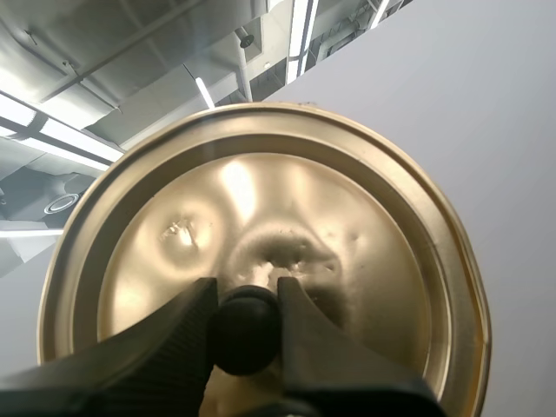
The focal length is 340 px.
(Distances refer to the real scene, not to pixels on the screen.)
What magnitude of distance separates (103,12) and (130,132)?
34.7 centimetres

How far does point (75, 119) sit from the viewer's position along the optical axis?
2.380 ft

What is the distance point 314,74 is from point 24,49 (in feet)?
1.613

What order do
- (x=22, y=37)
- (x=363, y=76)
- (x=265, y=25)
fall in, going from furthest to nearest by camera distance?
(x=265, y=25) > (x=22, y=37) > (x=363, y=76)

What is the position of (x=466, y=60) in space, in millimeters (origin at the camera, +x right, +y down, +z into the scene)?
(242, -196, 444)

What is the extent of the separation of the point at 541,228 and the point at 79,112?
86.2 centimetres

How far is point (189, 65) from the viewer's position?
30.09 inches

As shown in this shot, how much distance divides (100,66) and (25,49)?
0.116 metres

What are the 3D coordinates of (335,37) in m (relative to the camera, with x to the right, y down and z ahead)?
(0.191, -0.631, 1.247)

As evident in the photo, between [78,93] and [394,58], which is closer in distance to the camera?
[394,58]

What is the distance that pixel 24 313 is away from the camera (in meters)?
0.361

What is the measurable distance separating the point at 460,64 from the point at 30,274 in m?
0.581

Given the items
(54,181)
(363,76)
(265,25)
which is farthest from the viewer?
(54,181)

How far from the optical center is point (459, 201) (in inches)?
17.30

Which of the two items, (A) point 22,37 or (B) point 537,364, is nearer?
(B) point 537,364

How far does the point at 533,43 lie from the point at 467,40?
89 mm

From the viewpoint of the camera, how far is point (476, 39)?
17.64 inches

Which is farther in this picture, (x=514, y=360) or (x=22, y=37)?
(x=22, y=37)

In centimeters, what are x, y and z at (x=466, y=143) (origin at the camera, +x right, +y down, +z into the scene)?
(24.0, -8.4, 44.1)

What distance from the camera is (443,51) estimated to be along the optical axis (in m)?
0.444

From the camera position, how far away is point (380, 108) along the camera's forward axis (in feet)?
1.427

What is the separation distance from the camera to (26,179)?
110.5cm

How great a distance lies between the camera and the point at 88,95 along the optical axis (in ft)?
2.262
